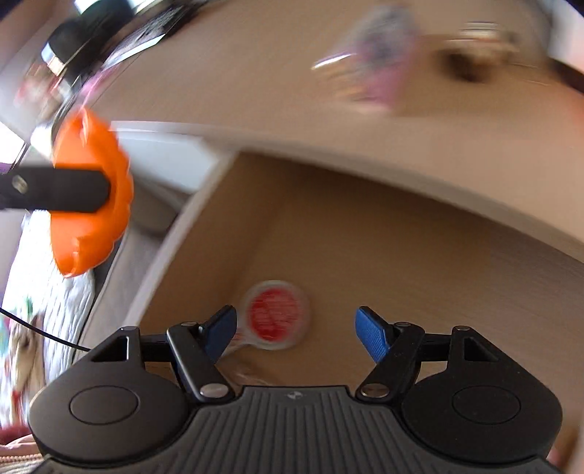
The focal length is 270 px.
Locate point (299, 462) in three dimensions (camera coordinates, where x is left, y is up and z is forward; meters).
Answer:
(0.000, -0.037, 0.036)

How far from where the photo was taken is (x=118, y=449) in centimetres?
3.2

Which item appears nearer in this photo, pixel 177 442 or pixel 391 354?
pixel 177 442

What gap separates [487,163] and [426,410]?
5.89 inches

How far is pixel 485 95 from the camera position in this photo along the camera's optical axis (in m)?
0.14

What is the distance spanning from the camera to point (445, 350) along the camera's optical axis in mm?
80

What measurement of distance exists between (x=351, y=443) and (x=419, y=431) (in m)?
0.01

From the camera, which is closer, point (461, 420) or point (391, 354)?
point (461, 420)

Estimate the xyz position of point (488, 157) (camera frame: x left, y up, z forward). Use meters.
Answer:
(-0.118, 0.056, 0.129)

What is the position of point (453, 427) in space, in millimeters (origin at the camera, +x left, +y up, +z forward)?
(-32, -36, 39)

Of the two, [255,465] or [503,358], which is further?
[503,358]

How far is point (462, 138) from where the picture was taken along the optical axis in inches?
5.47

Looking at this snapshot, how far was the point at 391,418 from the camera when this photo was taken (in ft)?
0.15

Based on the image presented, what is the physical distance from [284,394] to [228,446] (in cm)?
1.9

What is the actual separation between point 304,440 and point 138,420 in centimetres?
3.5

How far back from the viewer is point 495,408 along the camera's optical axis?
0.134 ft

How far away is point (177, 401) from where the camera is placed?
0.161ft

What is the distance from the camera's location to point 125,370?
5.5 centimetres

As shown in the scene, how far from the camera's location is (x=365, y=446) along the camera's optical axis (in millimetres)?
39
